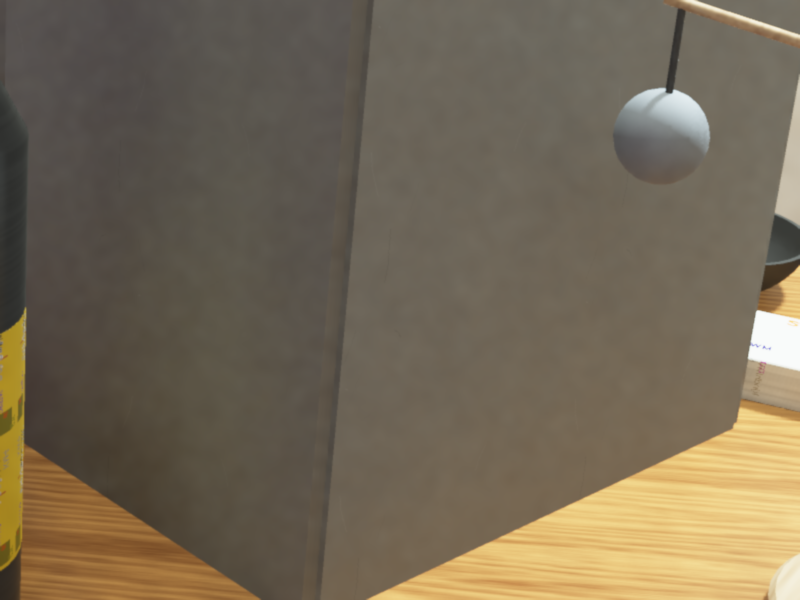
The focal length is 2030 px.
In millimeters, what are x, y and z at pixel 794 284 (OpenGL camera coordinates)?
(266, 10, -1365)

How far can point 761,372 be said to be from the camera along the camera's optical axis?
118.6cm

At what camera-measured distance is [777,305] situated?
133.0cm

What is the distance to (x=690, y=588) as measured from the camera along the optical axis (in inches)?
39.28

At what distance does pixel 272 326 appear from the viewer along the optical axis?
90.0 cm

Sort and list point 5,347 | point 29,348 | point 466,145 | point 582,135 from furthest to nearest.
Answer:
point 29,348
point 582,135
point 466,145
point 5,347

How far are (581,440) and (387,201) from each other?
0.235 m

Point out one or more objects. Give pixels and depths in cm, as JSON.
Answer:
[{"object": "ball", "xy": [661, 136], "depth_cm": 88.4}]

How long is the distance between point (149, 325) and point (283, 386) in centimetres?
9.4

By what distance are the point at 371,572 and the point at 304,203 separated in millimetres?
195

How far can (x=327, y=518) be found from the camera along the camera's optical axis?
0.918 metres

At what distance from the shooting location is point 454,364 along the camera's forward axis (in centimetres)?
94.6

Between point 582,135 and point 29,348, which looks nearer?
point 582,135

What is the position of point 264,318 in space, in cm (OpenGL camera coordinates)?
(-6.0, -0.8, -90.2)

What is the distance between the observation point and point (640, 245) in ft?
3.358

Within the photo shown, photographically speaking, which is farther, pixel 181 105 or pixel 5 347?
pixel 181 105

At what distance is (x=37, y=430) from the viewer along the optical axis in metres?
1.056

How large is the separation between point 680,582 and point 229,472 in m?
0.233
